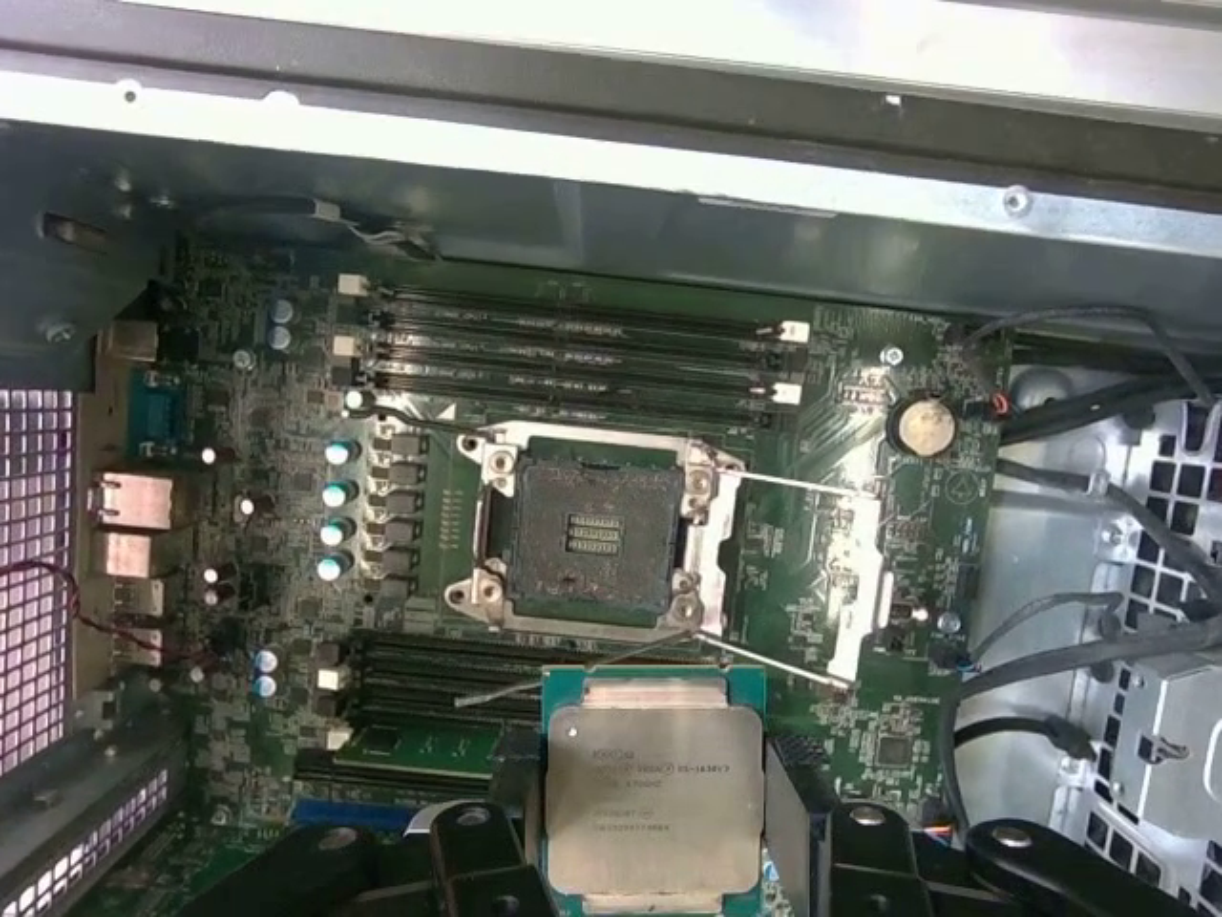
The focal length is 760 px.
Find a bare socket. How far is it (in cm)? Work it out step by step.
Location: (581, 524)
Edge pixels: (474, 523), (720, 544)
Size in the image = sqrt((720 - 474)^2 + (544 - 523)^2) = 247 px
Actual size: about 8.7 cm
Depth = focal length * actual size / size in the image = 760 * 8.7 / 247 = 26.8 cm
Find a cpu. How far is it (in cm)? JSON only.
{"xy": [655, 801], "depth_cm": 15.0}
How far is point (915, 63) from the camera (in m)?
0.284
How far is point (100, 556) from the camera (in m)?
0.245
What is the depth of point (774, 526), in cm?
27.7
